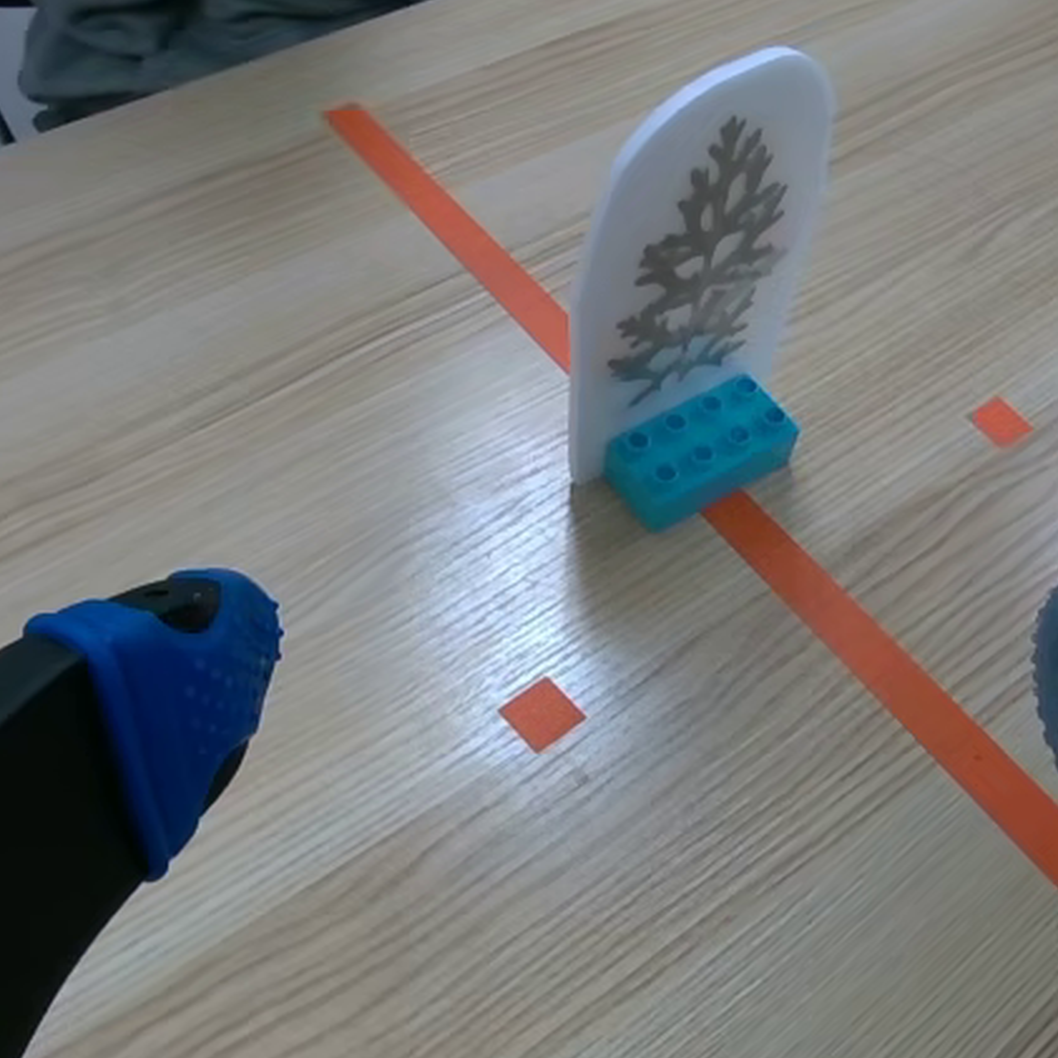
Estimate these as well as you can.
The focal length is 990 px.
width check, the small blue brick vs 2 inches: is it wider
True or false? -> False.
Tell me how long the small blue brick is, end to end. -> 2.6 inches.
